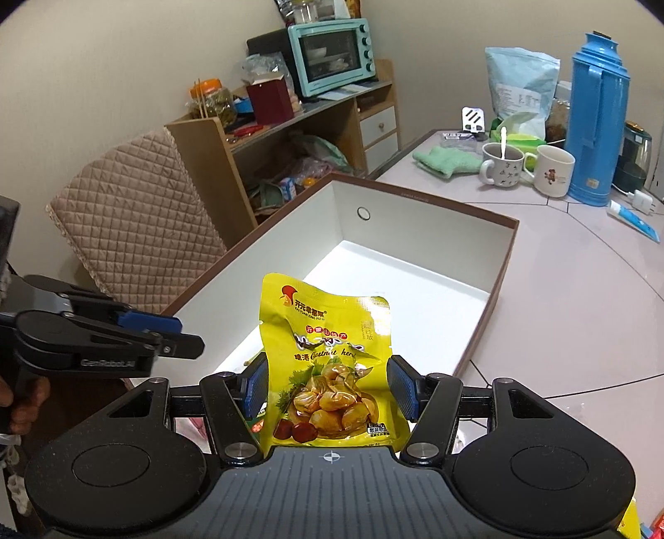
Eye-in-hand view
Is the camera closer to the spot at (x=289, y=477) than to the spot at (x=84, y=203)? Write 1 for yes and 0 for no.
1
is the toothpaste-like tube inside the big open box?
no, it's on the table
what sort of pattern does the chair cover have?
a quilted diamond pattern
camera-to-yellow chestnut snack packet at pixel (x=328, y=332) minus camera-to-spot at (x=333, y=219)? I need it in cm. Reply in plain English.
I'd say -27.8 cm.
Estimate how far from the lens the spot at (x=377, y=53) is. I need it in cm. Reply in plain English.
It's about 108.4 cm away.
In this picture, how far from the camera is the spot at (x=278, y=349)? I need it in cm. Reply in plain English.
I'd estimate 14.2 cm.
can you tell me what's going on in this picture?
a black gripper is holding a yellow food packet in front of an open white box, with mugs, a blue flask and other household things on a table and a shelf with a small oven behind.
